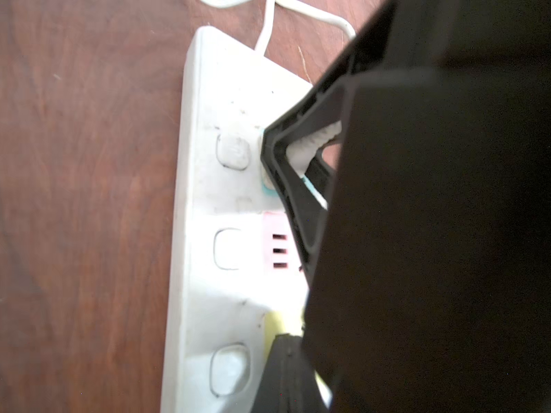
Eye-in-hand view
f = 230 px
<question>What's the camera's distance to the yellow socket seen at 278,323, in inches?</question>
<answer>4.0 in</answer>
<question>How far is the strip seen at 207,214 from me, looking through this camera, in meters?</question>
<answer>0.095 m</answer>
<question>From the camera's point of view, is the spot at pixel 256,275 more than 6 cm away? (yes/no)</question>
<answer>yes</answer>
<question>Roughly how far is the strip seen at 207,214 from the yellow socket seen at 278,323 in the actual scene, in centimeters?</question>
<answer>5.4 cm</answer>
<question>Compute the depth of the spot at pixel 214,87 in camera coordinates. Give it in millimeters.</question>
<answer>106 mm</answer>
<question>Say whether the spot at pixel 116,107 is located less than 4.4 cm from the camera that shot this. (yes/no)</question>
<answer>no</answer>
